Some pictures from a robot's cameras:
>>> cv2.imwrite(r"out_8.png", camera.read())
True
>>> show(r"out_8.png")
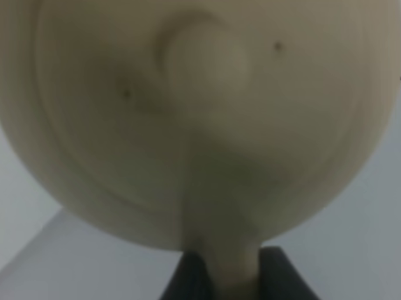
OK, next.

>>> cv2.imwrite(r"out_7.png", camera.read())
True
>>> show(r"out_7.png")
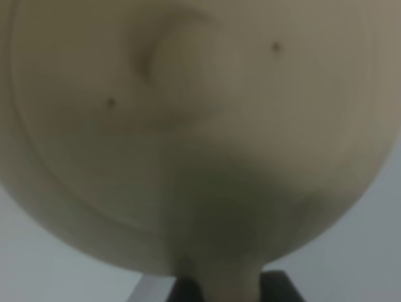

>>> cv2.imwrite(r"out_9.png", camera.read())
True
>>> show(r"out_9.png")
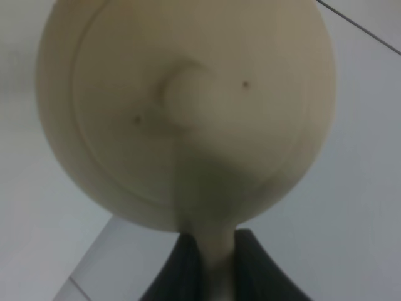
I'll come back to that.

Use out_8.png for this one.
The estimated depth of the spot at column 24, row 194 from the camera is 41.4 cm.
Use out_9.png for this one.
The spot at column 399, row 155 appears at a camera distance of 33.7 cm.
